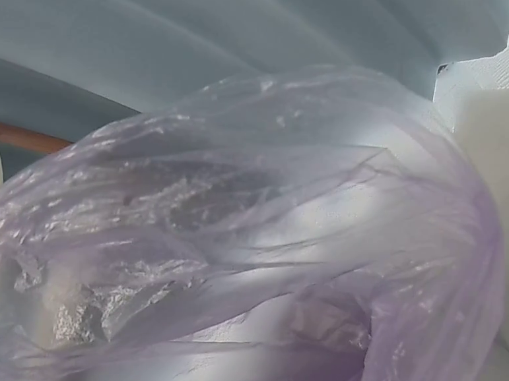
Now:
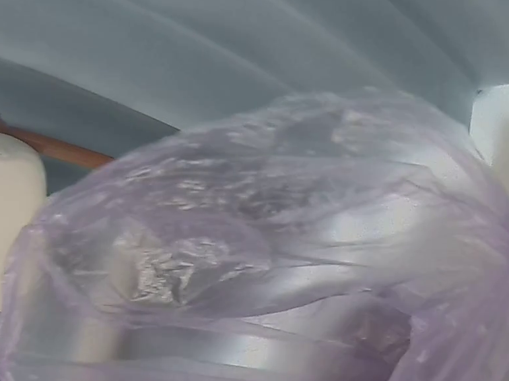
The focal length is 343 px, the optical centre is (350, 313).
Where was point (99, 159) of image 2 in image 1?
[53, 144]
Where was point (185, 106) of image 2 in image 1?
[140, 86]
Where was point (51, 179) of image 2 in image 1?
[6, 166]
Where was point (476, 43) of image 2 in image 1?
[437, 18]
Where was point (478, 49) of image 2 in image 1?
[440, 25]
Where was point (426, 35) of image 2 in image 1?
[387, 10]
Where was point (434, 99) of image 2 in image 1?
[395, 74]
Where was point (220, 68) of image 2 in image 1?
[177, 46]
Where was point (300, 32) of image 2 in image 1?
[256, 8]
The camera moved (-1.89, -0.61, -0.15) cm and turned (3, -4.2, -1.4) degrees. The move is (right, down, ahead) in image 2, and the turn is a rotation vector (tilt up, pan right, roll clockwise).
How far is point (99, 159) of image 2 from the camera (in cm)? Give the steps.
Same point in image 1: (53, 144)
Lens distortion: too large to triangulate
Depth by eye ≈ 41.6 cm
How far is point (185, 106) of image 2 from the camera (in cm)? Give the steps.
Same point in image 1: (140, 86)
Lens distortion: too large to triangulate
Depth by eye ≈ 40.9 cm
